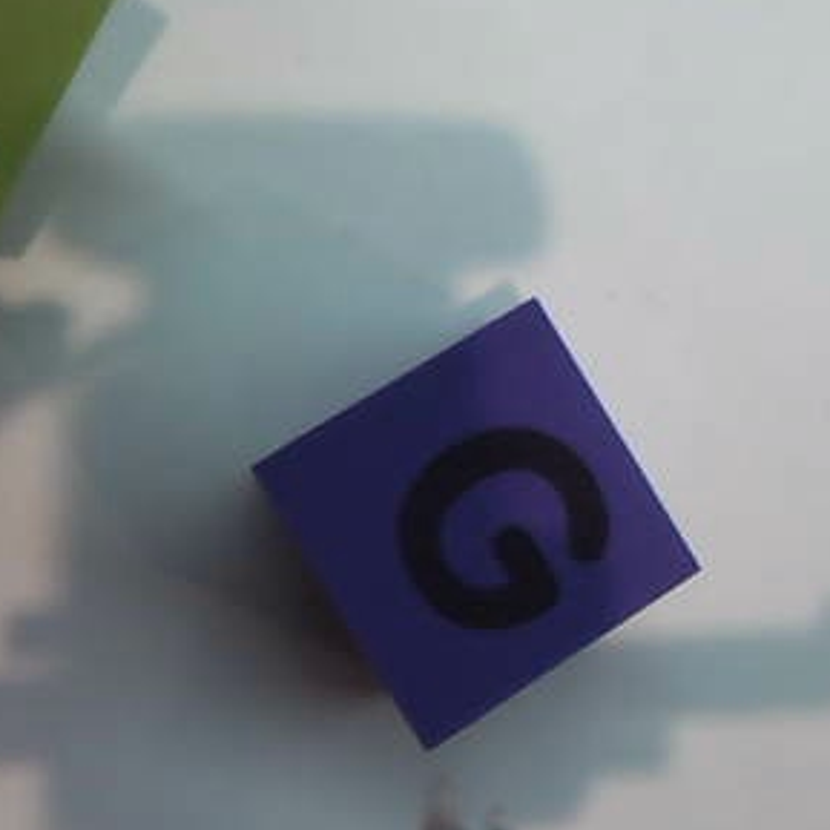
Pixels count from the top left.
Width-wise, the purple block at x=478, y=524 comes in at 4.9 cm.
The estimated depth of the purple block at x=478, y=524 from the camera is 19.8 cm.
